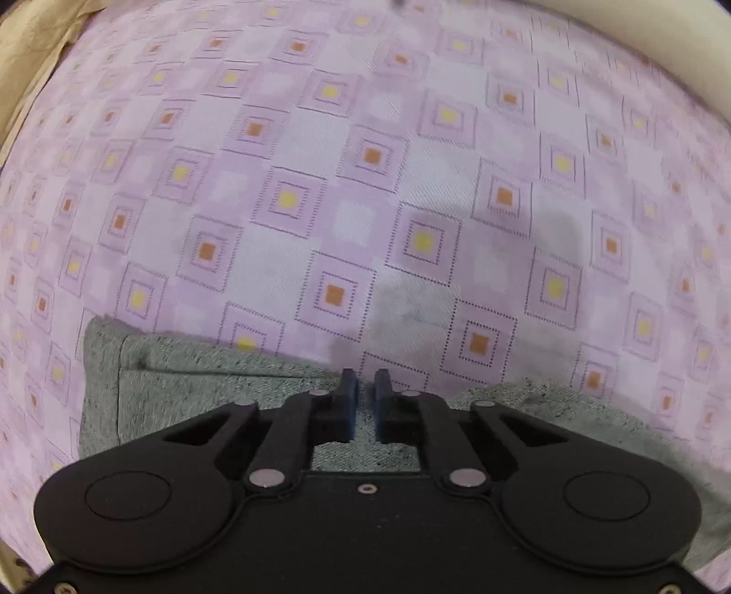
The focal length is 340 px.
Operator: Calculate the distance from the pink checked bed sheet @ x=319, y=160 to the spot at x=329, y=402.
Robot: About 15.7 cm, straight-line.
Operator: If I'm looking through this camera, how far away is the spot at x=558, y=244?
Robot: About 19.6 cm from the camera.
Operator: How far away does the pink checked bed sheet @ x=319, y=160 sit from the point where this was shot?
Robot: I'd estimate 20.5 cm.
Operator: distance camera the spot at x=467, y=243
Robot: 19.7 cm from the camera.
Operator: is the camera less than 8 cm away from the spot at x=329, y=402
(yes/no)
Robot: No.
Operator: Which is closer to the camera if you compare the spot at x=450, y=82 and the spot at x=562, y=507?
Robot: That would be the spot at x=562, y=507.
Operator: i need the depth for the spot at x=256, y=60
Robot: I'd estimate 21.9 cm.
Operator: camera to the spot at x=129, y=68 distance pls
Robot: I'd estimate 22.5 cm.
